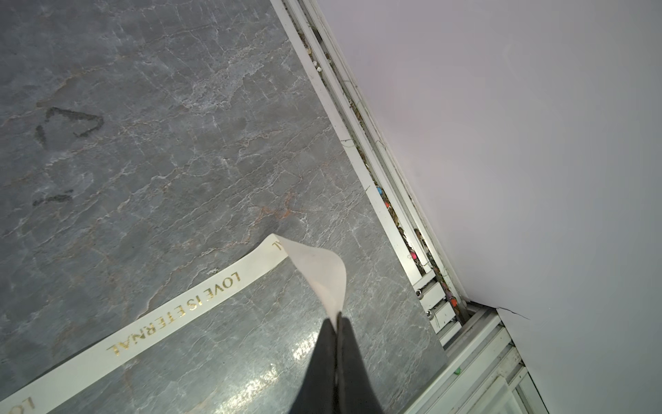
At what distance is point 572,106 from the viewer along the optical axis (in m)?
0.168

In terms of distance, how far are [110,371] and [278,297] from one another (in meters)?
0.145

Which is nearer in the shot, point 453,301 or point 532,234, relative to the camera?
point 532,234

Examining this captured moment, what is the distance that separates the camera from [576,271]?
21.6 centimetres

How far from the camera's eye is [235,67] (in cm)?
26.1

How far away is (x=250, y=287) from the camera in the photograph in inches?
9.32

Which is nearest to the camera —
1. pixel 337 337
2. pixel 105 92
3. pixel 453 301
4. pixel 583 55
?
pixel 337 337

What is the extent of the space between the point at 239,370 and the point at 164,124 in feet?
0.784

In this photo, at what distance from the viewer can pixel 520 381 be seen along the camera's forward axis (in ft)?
1.047

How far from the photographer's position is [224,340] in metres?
0.224

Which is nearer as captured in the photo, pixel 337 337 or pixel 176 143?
pixel 337 337

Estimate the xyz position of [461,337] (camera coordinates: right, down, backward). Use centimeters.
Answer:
(17.0, 17.5, -31.4)

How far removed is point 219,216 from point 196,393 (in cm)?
15.2

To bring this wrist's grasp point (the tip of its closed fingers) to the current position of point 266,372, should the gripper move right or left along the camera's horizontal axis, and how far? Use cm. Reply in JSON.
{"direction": "left", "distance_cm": 6.7}

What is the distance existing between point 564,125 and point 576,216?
75 mm

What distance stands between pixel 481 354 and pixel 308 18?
501 millimetres

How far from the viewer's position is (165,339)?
0.211 metres

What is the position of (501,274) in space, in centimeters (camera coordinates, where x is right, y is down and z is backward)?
(20.8, 8.8, -29.0)

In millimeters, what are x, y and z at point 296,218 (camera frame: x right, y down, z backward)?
(-43, 20, -259)

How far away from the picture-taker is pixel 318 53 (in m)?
0.311

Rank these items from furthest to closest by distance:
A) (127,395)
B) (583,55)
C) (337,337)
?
(127,395) → (583,55) → (337,337)

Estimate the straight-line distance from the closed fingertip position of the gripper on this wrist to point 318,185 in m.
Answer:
0.189

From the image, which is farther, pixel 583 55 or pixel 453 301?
pixel 453 301

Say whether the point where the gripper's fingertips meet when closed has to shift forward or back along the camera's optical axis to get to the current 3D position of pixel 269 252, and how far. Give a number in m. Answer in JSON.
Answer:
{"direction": "forward", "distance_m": 0.152}

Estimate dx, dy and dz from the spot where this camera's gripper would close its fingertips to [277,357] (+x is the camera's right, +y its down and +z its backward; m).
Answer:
(-0.057, 0.100, -0.141)

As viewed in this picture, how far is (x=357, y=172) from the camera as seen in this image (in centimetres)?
30.5

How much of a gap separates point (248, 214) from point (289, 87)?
0.148 meters
